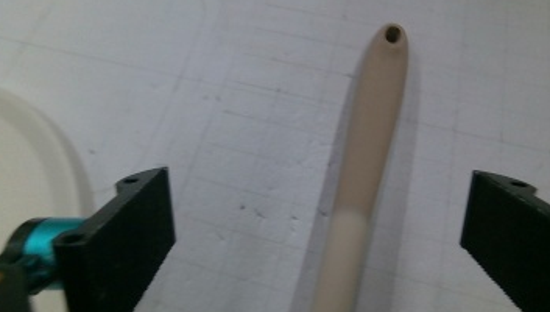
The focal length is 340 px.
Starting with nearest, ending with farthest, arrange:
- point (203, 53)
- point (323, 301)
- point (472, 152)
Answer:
point (323, 301) → point (472, 152) → point (203, 53)

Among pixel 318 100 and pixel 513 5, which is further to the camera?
pixel 513 5

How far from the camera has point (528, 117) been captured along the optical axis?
0.581 ft

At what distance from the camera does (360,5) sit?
0.211 m

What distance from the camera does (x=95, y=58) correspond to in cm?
20.3

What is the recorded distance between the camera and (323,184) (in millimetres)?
167

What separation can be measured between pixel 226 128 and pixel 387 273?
0.351 ft

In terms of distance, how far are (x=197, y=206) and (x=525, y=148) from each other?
0.170 m

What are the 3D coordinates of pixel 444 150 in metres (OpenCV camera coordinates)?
(0.088, -0.003, 0.172)

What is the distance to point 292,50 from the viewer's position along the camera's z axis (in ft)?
0.655

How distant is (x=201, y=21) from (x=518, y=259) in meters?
0.199

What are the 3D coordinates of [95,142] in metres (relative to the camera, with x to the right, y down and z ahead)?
(-0.095, -0.007, 0.182)

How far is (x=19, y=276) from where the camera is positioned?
0.063 m

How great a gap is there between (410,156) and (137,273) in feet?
0.456

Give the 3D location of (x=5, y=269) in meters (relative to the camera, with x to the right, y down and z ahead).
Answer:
(-0.051, 0.021, 0.064)

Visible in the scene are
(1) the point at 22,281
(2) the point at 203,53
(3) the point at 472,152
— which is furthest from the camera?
(2) the point at 203,53

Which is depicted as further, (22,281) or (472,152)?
(472,152)

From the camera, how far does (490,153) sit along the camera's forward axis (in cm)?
17.0

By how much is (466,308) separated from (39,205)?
7.85 inches

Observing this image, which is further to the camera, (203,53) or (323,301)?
(203,53)

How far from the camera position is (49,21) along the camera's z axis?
0.709 feet

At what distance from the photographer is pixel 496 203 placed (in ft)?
0.285

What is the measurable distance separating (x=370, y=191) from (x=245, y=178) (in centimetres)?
6.1
